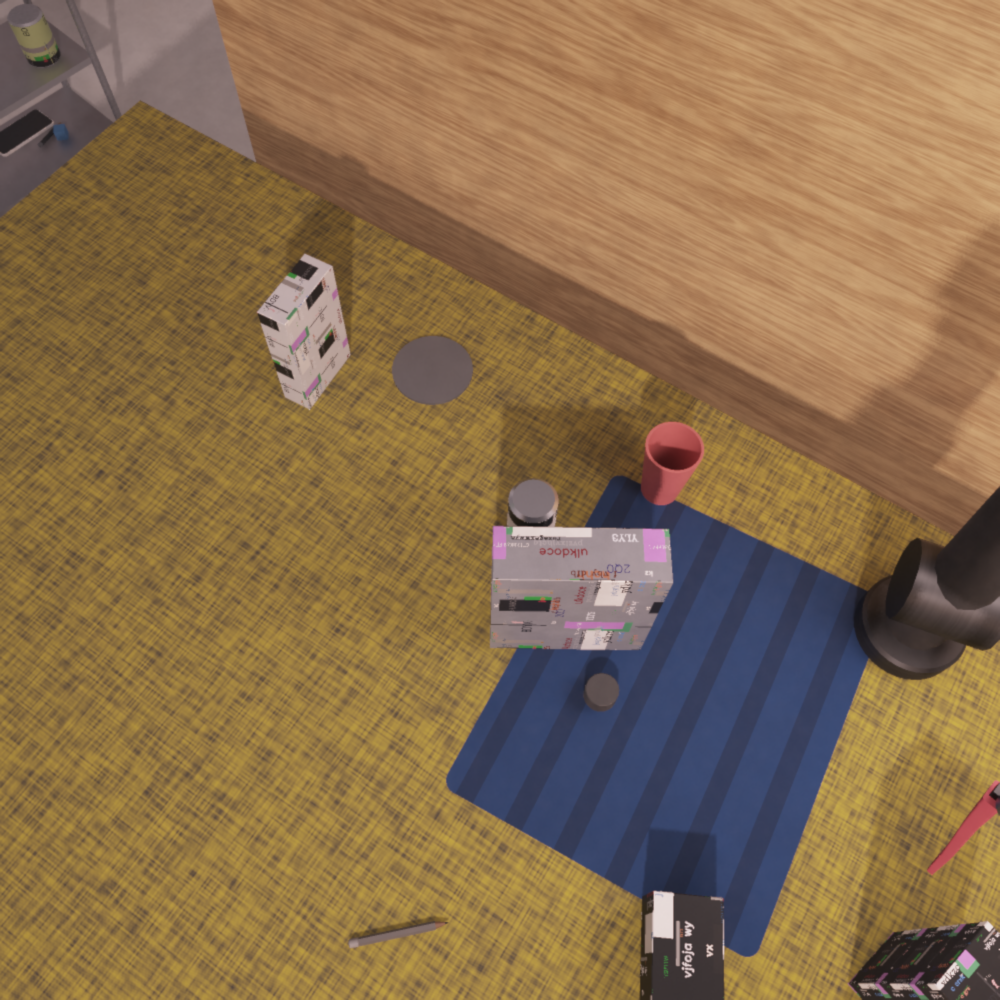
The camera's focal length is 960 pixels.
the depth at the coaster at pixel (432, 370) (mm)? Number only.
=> 1239
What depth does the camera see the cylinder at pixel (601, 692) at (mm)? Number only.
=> 1031
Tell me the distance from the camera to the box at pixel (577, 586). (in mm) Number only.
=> 906
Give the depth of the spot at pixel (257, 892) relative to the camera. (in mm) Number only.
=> 959
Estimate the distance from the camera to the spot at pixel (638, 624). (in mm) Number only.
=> 1001
